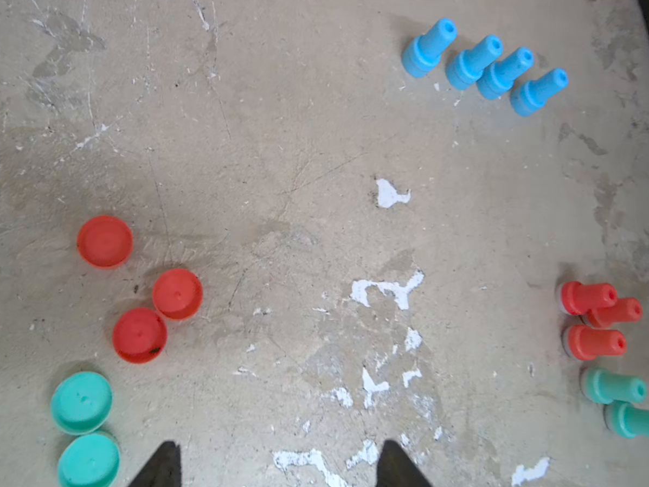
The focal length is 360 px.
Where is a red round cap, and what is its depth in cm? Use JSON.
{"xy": [141, 333], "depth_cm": 19.1}
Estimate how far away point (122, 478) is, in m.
0.178
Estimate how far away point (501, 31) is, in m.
0.353
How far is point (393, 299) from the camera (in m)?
0.251
